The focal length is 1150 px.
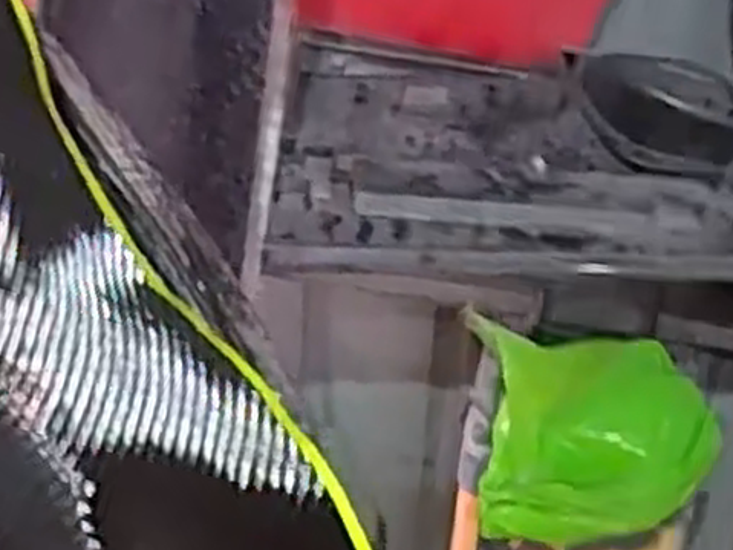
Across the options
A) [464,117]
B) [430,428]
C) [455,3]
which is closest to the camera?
[464,117]

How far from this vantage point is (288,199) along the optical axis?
120.4cm

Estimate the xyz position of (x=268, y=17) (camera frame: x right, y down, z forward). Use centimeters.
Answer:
(-9.9, -26.3, 119.0)

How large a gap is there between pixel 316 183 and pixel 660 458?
50.2 centimetres

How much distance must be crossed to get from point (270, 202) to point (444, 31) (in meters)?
0.64

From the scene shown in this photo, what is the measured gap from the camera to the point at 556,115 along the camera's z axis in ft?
4.34

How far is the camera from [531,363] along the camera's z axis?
138.4cm

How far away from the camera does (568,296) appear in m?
1.61

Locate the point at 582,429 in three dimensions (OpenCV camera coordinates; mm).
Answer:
(252, 180, 1321)

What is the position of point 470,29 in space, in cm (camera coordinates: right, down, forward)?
(15.5, -36.4, 171.1)

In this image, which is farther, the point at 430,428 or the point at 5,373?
the point at 430,428

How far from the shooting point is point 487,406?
60.14 inches

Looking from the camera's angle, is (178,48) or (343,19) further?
(343,19)

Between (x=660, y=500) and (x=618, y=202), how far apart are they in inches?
14.63

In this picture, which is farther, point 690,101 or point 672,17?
point 672,17

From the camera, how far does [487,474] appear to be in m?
1.39

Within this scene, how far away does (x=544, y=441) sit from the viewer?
1341 mm

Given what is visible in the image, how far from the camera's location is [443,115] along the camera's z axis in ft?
4.50

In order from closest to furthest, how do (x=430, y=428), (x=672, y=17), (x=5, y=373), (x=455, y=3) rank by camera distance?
1. (x=5, y=373)
2. (x=672, y=17)
3. (x=455, y=3)
4. (x=430, y=428)

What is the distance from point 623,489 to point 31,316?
940mm

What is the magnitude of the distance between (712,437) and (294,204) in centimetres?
56.3

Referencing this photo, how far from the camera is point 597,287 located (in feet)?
5.21

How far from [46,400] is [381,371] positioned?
1340mm
